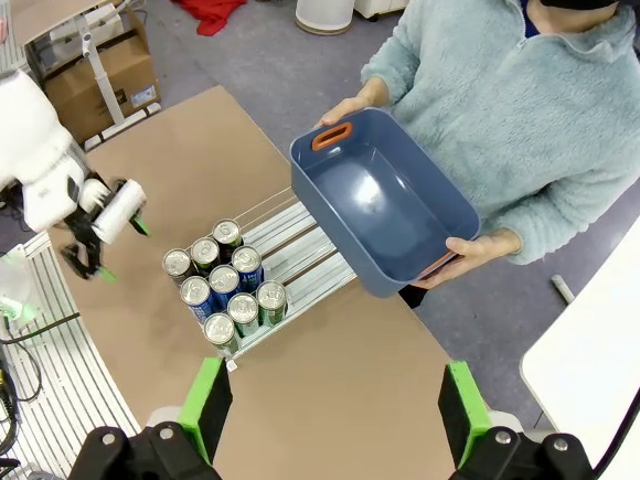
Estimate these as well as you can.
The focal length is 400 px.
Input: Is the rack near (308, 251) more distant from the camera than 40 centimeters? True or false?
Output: true
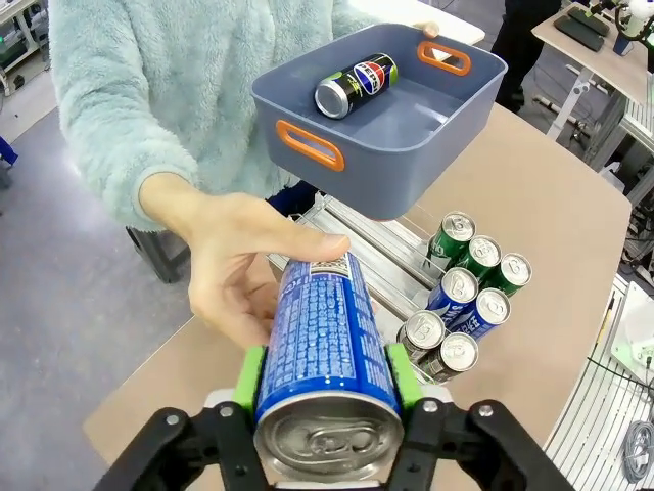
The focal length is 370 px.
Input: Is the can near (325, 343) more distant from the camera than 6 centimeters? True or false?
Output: true
